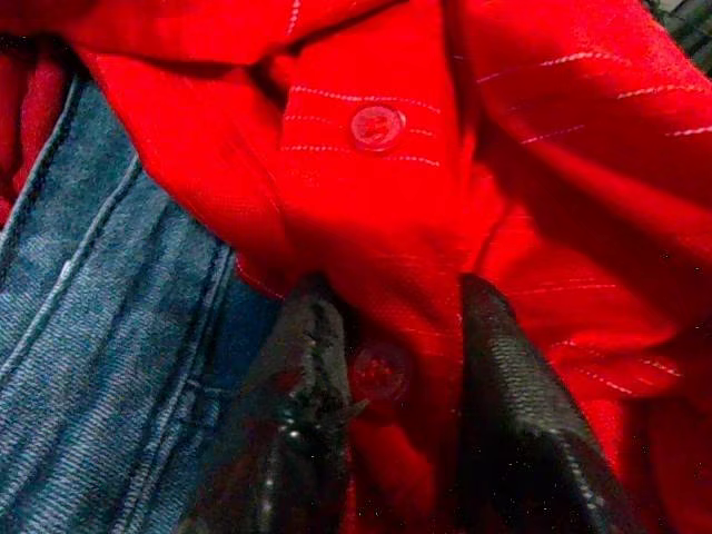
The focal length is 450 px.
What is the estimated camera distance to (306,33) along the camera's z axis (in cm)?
9.2

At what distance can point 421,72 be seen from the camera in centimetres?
8.9

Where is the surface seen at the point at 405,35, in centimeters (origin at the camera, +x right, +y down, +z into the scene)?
(1.0, -4.7, 9.2)

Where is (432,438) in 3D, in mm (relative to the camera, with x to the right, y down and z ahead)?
(12, 28, 72)

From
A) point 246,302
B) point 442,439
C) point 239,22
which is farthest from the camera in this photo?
point 246,302

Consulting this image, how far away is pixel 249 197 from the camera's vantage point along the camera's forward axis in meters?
0.093

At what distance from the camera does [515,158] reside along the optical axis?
9.7 centimetres

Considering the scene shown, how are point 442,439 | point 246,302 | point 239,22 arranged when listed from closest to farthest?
point 442,439, point 239,22, point 246,302

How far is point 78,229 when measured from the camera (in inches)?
4.56

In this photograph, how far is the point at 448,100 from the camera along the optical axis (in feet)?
0.290

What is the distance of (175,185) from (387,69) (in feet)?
0.170

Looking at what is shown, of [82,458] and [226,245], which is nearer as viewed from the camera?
[82,458]

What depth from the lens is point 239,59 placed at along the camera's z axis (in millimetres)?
96

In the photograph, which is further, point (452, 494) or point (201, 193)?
point (201, 193)

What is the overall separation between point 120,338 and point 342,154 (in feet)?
0.219

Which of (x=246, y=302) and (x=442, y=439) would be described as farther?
(x=246, y=302)

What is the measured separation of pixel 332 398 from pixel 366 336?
1.5 cm

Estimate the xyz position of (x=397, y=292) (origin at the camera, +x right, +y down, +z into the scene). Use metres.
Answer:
(0.007, 0.004, 0.071)

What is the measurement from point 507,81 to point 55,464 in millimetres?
115

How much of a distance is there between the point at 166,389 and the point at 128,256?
1.41 inches

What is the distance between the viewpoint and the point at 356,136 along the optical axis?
8.2 centimetres

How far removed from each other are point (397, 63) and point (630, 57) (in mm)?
41

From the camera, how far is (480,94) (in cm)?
8.9
